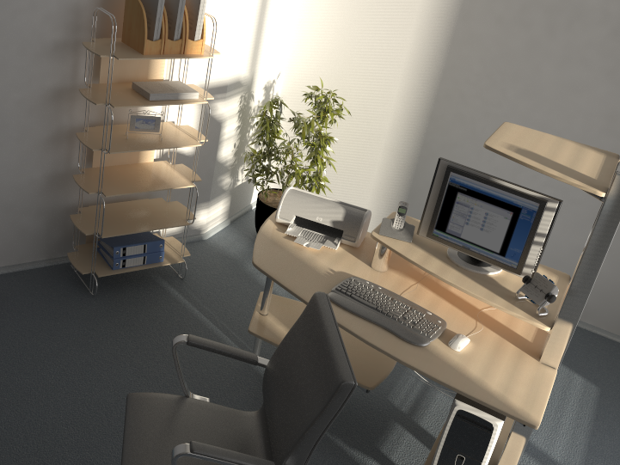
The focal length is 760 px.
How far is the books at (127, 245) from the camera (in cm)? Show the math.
Opposite edges: (102, 249), (164, 239)
Real size: about 36.5 cm
Apparent size = sqrt((164 - 102)^2 + (249 - 239)^2) = 63 px
Depth = focal length * real size / apparent size = 760 * 36.5 / 63 = 440.3 cm
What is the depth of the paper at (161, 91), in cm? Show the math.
Opposite edges: (134, 90), (196, 90)
Real size: about 33.2 cm
Apparent size = 196 - 134 = 62 px
Depth = focal length * real size / apparent size = 760 * 33.2 / 62 = 407.0 cm
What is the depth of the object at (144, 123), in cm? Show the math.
Opposite edges: (127, 123), (162, 123)
Real size: about 18.8 cm
Apparent size = 162 - 127 = 35 px
Depth = focal length * real size / apparent size = 760 * 18.8 / 35 = 408.2 cm
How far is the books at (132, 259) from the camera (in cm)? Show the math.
Opposite edges: (101, 255), (164, 253)
Real size: about 36.8 cm
Apparent size = sqrt((164 - 101)^2 + (255 - 253)^2) = 63 px
Depth = focal length * real size / apparent size = 760 * 36.8 / 63 = 443.9 cm
